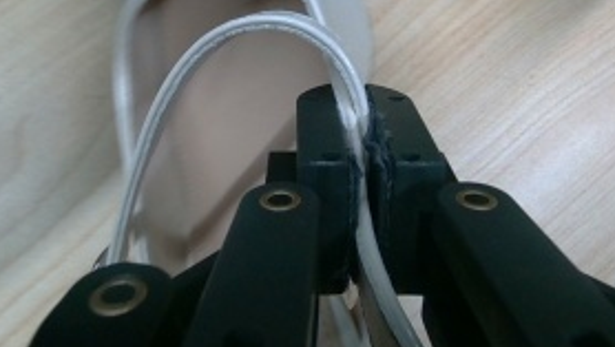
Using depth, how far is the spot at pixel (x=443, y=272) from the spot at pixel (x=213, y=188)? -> That's roughly 10.7 cm.
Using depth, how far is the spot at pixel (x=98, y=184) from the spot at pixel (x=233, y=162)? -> That's roughly 4.7 cm.
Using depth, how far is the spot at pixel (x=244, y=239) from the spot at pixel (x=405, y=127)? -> That's roughly 4.2 cm.
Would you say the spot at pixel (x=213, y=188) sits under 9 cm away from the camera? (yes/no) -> no
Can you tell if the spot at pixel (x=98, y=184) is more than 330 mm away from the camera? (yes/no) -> no
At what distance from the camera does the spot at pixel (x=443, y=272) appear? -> Somewhere near 7.8 cm.
